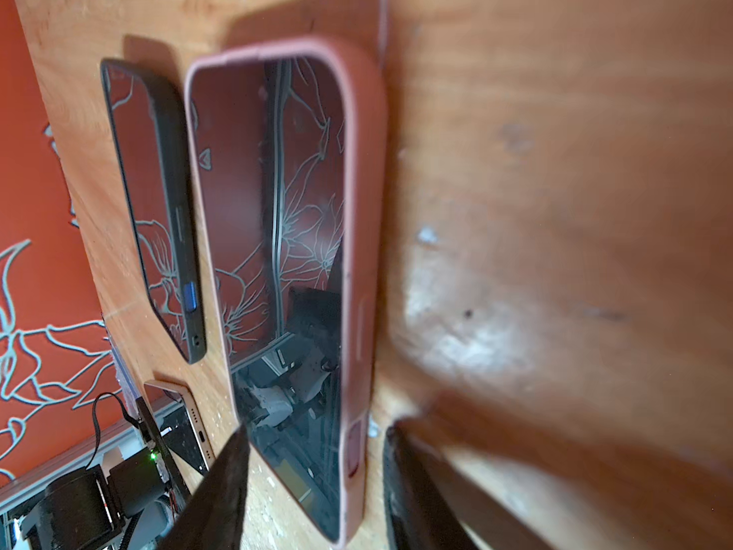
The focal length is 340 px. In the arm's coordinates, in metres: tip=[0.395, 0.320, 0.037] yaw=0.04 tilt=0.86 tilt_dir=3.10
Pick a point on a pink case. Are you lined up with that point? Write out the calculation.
Pink case: at (359, 82)
Spot straight below the gripper: (330, 432)
Gap right in the image ≈ 0.006 m
Gap up in the image ≈ 0.087 m
Image right, in the arm's axes = (cos(yaw), sin(yaw)) = (cos(0.04), sin(0.04)) = (0.999, 0.040)
Image up, in the arm's axes = (-sin(yaw), cos(yaw)) = (-0.040, 0.999)
Move = gap right · image right + gap up · image up = 0.006 · (0.999, 0.040) + 0.087 · (-0.040, 0.999) = (0.003, 0.087) m
Target = tip + move = (0.395, 0.320) + (0.003, 0.087) = (0.398, 0.407) m
Distance to move = √(0.003² + 0.087²) = 0.087 m
Lined up (within 0.02 m)? 0.087 ≥ 0.02, so no
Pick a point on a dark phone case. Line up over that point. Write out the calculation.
Dark phone case: at (165, 100)
Spot straight below the gripper: (330, 432)
Gap right in the image ≈ -0.097 m
Gap up in the image ≈ 0.083 m
Image right, in the arm's axes = (cos(yaw), sin(yaw)) = (cos(0.04), sin(0.04)) = (0.999, 0.040)
Image up, in the arm's axes = (-sin(yaw), cos(yaw)) = (-0.040, 0.999)
Move = gap right · image right + gap up · image up = -0.097 · (0.999, 0.040) + 0.083 · (-0.040, 0.999) = (-0.100, 0.079) m
Target = tip + move = (0.395, 0.320) + (-0.100, 0.079) = (0.295, 0.399) m
Distance to move = √((-0.100)² + 0.079²) = 0.127 m
Already lined up (within 0.02 m)? 0.127 ≥ 0.02, so no
